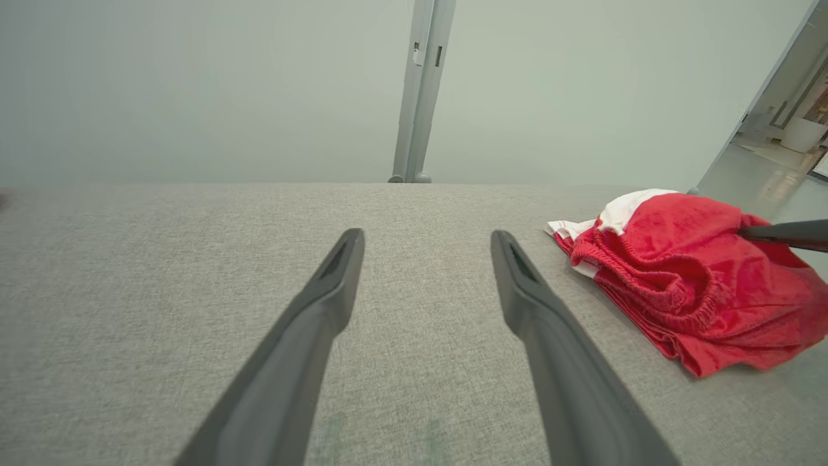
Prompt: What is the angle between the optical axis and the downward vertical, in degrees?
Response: 56 deg

